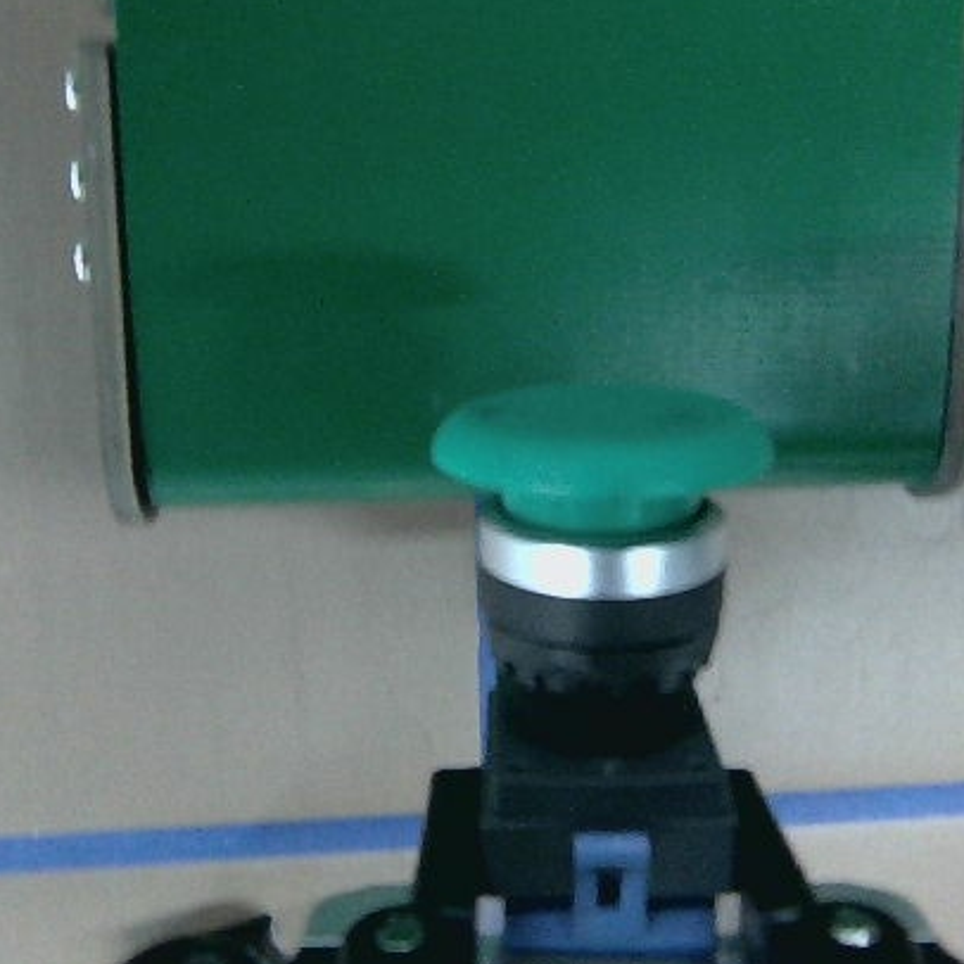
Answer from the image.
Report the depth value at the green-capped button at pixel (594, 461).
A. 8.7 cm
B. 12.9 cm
B
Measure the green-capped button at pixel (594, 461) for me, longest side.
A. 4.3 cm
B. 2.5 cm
A
